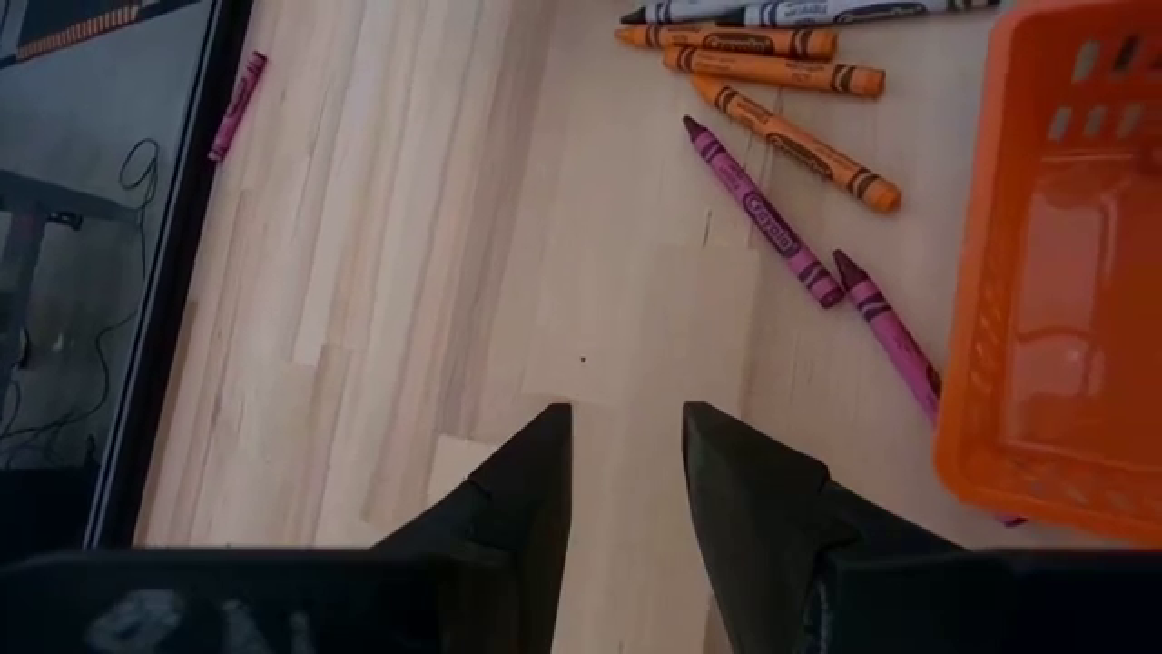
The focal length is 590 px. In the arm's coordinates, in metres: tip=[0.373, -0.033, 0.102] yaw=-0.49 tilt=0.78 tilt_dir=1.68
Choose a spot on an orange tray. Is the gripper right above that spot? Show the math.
Orange tray: pixel (1063, 273)
Going straight down, the gripper lands at: (766, 461)
Error right in the image ≈ 0.088 m
Error up in the image ≈ 0.049 m
Image right, in the arm's axes = (cos(yaw), sin(yaw)) = (cos(-0.49), sin(-0.49)) = (0.882, -0.471)
Image up, in the arm's axes = (-sin(yaw), cos(yaw)) = (0.471, 0.882)
Move = error right × image right + error up × image up = 0.088 × (0.882, -0.471) + 0.049 × (0.471, 0.882) = (0.101, 0.002) m
New position = tip + move = (0.373, -0.033) + (0.101, 0.002) = (0.474, -0.031) m
Length of the move = √(0.101² + 0.002²) = 0.101 m
Lined up (within 0.02 m)? 0.101 ≥ 0.02, so no
